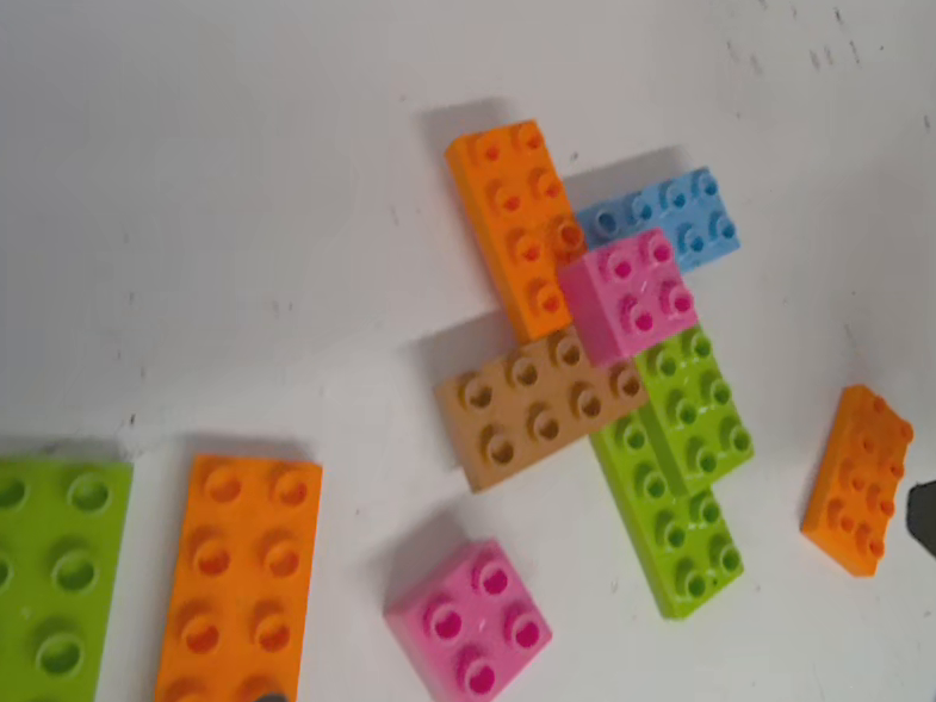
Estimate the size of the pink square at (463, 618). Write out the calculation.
Physical span ≈ 3.4 cm
Edges: (430, 577), (513, 679)
Apparent span = √((513 − 430)² + (679 − 577)²) = 132 px
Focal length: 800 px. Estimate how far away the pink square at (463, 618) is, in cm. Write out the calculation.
Distance = focal length × physical span ÷ apparent span = 800 × 3.4 ÷ 132 = 20.6 cm
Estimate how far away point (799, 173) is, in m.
0.352
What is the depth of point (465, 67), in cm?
28.2
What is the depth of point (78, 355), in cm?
20.2
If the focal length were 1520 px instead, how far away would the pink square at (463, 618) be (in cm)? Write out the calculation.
Distance = focal length × physical span ÷ apparent span = 1520 × 3.4 ÷ 132 = 39.2 cm
